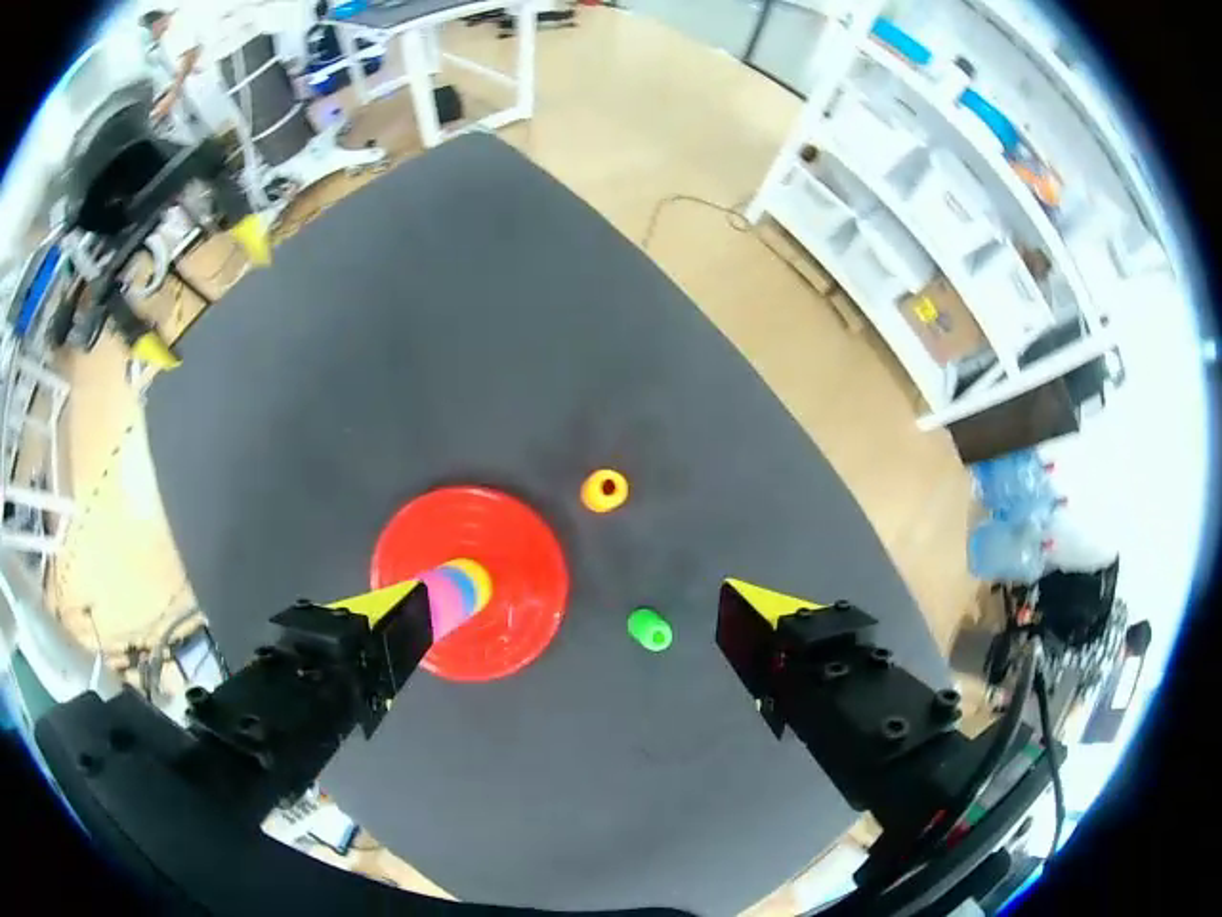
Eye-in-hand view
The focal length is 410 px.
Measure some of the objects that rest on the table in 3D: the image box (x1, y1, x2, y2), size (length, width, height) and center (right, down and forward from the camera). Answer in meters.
green cylinder: [628, 606, 672, 651]; [0.026, 0.026, 0.053]; [0.032, 0.139, 0.315] m
orange ring: [580, 468, 628, 514]; [0.033, 0.031, 0.052]; [-0.007, 0.029, 0.332] m

